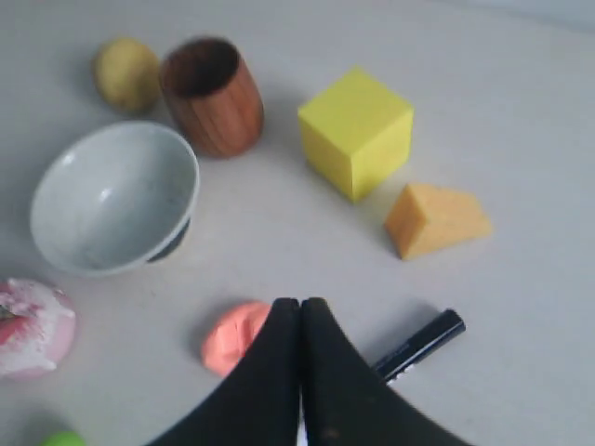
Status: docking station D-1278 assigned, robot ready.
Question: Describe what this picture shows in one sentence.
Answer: A black gripper reaches over a pale surface scattered with small objects, including a white bowl, a brown cup, a yellow cube, an orange block and a black cylindrical item.

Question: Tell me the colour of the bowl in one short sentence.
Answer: The bowl is white or pale grey.

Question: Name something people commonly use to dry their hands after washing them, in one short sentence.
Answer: People commonly use a towel to dry their hands.

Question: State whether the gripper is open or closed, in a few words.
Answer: It looks closed.

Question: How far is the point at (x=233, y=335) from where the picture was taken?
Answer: Looking through the camera, the point at (x=233, y=335) is about 12.2 inches away.

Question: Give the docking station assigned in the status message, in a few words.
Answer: D-1278

